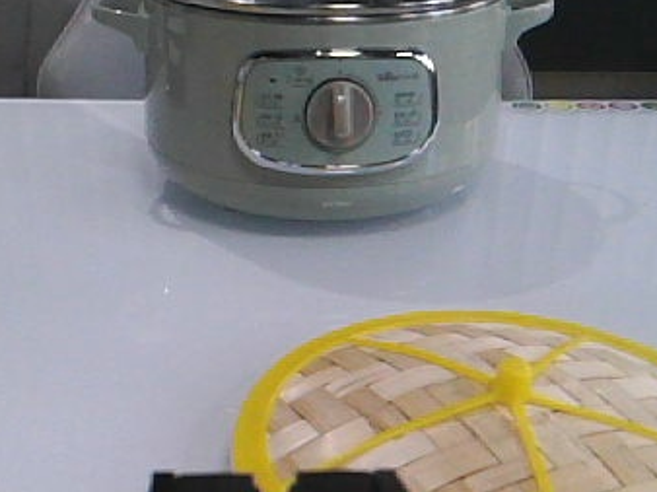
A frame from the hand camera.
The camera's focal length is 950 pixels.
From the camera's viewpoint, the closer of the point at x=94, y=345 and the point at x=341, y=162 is the point at x=94, y=345.
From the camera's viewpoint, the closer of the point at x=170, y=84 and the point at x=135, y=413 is the point at x=135, y=413.
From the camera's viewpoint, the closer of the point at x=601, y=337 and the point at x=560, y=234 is the point at x=601, y=337.
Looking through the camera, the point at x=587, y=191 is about 0.697 m away.
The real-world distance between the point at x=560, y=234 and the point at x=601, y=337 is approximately 0.169 m.
